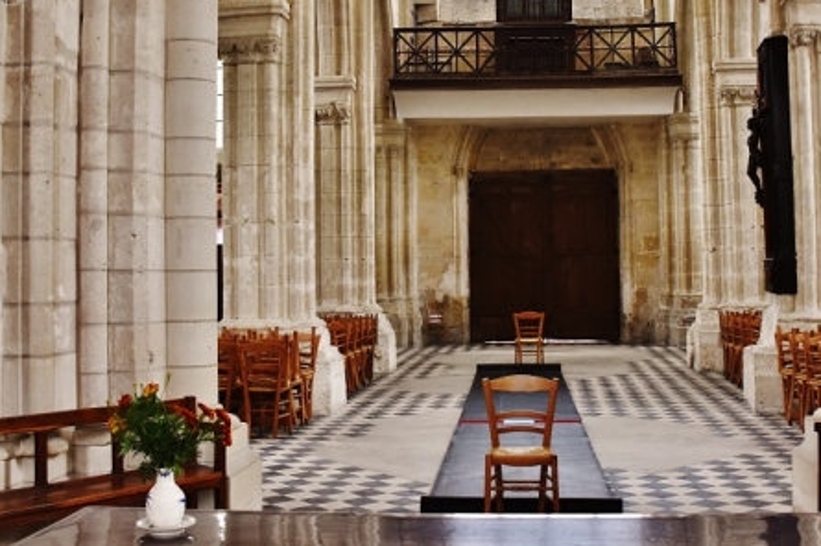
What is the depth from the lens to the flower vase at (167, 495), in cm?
335.0
